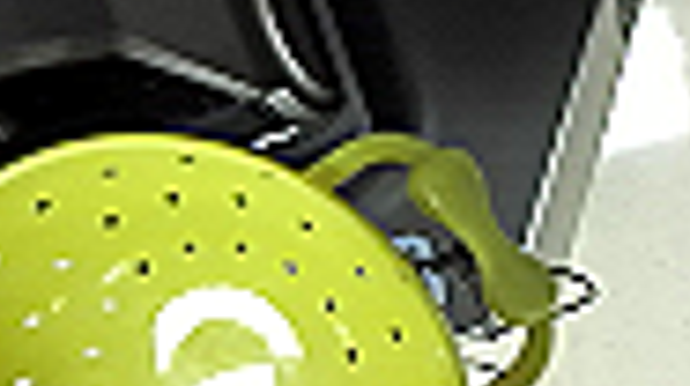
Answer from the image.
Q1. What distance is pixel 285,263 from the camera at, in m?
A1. 0.153 metres

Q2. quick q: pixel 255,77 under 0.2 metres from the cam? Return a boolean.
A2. false

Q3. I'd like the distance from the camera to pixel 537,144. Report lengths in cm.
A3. 39.5 centimetres

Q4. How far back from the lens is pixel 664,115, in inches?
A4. 26.3 inches

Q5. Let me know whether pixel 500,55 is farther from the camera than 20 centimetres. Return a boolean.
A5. true

